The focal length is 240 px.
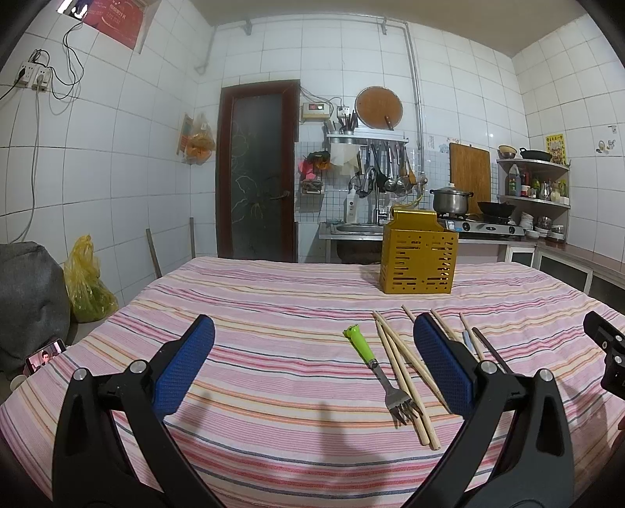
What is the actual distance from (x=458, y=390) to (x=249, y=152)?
191.0 centimetres

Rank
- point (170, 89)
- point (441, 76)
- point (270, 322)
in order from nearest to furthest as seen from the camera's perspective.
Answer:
point (270, 322) < point (170, 89) < point (441, 76)

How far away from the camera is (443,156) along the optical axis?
1615mm

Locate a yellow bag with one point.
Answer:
(86, 289)

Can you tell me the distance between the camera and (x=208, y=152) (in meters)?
1.682

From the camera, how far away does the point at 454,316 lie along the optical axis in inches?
13.39

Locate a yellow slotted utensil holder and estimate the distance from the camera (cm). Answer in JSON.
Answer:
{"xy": [418, 259], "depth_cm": 44.6}

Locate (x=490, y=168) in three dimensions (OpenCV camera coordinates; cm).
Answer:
(153.3, -69.7, 158.4)

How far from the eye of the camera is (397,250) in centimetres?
44.6

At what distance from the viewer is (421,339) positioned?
0.095 m

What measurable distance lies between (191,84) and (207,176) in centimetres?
84.5

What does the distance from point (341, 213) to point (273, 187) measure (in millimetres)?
547

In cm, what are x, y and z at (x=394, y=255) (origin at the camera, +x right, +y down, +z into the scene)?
(15.8, 1.2, 45.0)

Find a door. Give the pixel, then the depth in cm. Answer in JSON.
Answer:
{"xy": [256, 172], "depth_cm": 174.2}

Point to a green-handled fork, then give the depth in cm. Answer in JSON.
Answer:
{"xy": [374, 365], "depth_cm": 24.3}

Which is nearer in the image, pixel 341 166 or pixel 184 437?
pixel 184 437

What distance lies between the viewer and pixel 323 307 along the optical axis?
15.73 inches

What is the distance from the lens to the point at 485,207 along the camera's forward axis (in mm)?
1379

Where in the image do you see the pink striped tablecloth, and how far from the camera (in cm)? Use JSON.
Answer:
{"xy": [273, 312], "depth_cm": 37.4}

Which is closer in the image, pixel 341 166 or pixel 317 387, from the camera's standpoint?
pixel 317 387

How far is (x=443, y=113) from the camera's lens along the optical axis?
1539 mm

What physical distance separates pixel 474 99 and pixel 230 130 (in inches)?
84.42
